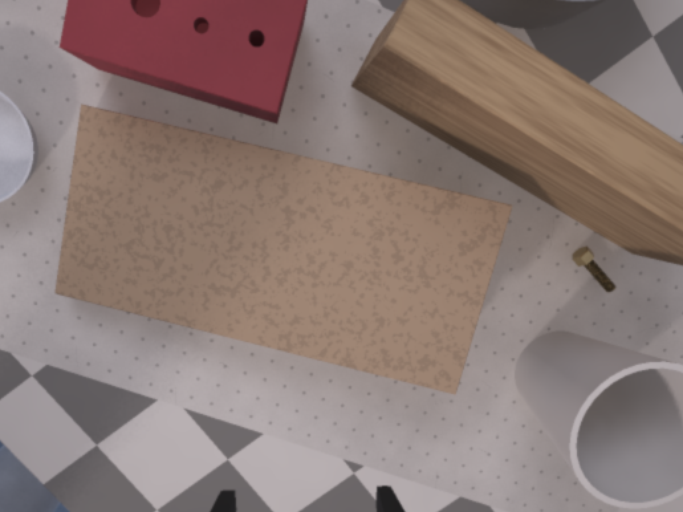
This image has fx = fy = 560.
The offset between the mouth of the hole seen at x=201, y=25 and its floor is 0.9 centimetres.
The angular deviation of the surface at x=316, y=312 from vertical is 81 deg.
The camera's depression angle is 80 deg.
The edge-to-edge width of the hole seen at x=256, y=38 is 0.7 centimetres.
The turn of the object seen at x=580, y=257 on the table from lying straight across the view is 46 deg.
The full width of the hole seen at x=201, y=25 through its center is 0.6 centimetres.
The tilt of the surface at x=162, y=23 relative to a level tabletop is 0 deg.
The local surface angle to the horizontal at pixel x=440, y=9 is 0 deg.
